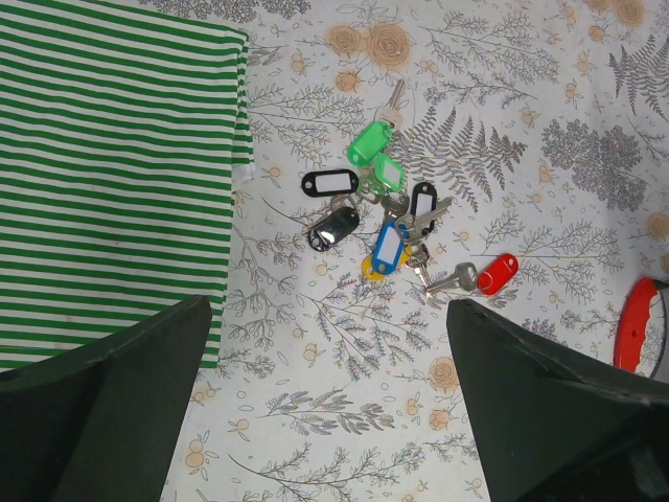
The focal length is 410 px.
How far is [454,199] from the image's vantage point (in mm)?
369

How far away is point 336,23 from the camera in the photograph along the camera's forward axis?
36.1cm

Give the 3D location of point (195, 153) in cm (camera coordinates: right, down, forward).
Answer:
(-10.6, -7.8, 30.5)

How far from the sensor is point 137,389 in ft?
0.316

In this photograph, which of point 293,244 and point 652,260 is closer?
point 293,244

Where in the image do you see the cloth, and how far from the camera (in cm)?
(116, 178), 30.0 cm

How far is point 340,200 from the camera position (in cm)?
34.4

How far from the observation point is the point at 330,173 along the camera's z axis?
343 millimetres

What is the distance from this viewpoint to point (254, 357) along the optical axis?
1.044ft

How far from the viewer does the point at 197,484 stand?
0.301 metres

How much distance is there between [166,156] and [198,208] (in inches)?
1.82

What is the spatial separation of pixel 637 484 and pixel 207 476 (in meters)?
0.309

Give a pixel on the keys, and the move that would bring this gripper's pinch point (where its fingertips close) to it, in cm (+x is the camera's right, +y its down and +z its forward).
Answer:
(390, 207), offset (5.0, -6.1, 20.4)

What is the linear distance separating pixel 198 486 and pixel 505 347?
0.945 feet

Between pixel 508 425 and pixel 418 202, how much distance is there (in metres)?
0.273

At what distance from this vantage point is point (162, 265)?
0.301 metres

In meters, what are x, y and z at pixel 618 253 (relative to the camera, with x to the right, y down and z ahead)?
(0.281, -0.003, 0.402)

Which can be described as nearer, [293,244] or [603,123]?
[293,244]

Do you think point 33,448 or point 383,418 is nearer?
point 33,448
